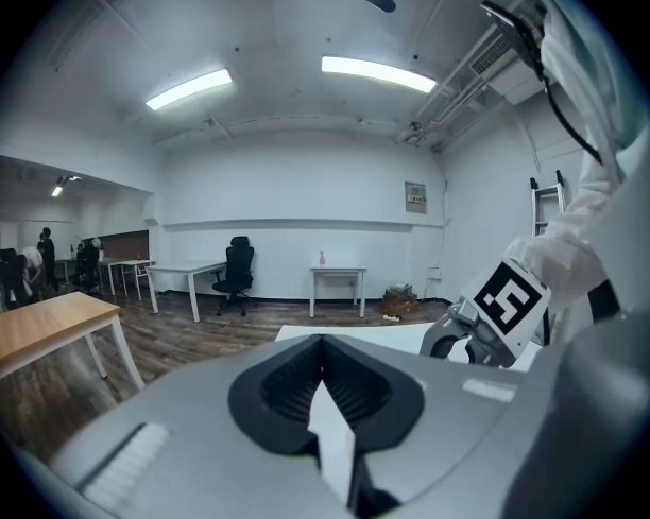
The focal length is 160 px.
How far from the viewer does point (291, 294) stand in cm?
251.2

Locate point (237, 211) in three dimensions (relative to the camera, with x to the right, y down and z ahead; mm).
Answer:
(-1353, -744, 2250)

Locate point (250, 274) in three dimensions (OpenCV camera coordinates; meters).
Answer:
(-1.115, 0.223, 2.260)

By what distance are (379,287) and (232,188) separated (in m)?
2.847

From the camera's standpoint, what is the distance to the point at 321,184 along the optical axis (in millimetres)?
2259

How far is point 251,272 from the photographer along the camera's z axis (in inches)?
87.62

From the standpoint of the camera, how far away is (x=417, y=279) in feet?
8.233

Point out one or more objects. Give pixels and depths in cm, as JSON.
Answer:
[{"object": "wall plaque", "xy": [414, 197], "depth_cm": 232.9}]

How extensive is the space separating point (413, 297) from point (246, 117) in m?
3.714

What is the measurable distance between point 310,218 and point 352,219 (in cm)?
61.5

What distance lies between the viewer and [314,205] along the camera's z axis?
229.6 centimetres

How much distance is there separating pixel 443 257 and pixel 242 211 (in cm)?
336.9

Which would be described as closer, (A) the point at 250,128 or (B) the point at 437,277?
(A) the point at 250,128

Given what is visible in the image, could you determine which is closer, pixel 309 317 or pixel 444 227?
pixel 309 317

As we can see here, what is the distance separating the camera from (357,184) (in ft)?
7.481

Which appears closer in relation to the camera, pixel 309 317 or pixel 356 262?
pixel 309 317

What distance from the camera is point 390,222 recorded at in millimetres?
2368

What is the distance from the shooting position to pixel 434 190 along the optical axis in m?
2.316
